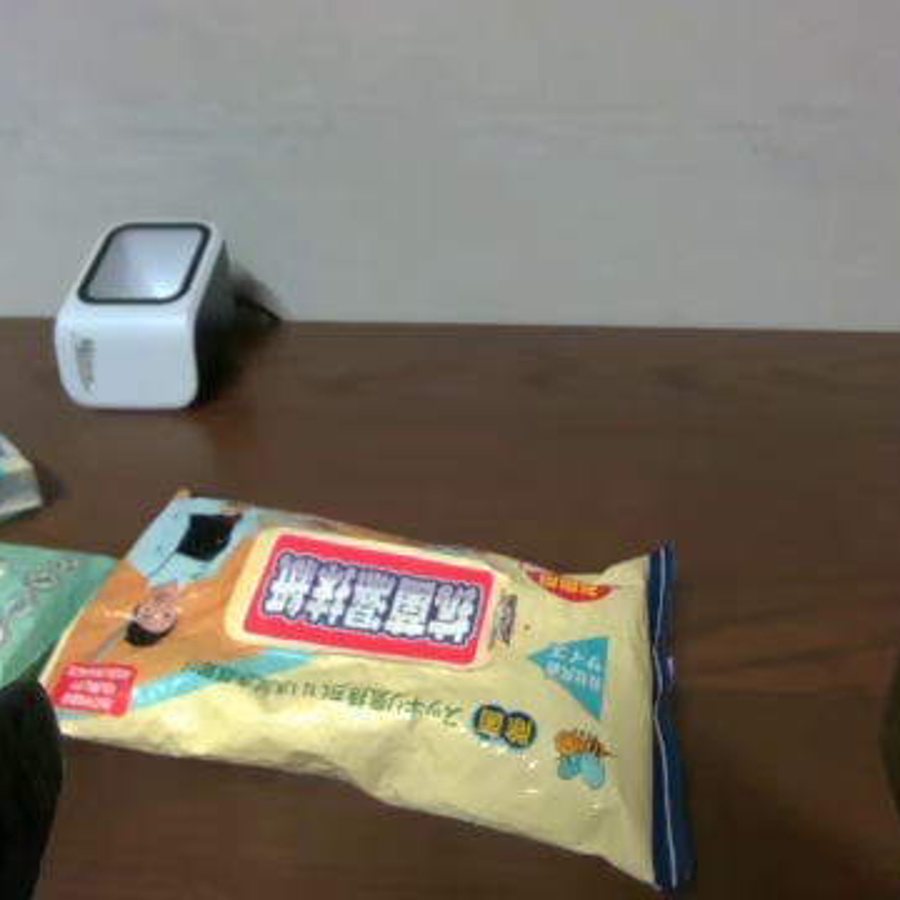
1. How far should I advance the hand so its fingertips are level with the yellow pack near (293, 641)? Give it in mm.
147
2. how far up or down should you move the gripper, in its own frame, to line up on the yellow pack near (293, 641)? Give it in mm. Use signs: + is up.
-100
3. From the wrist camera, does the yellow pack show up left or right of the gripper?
left
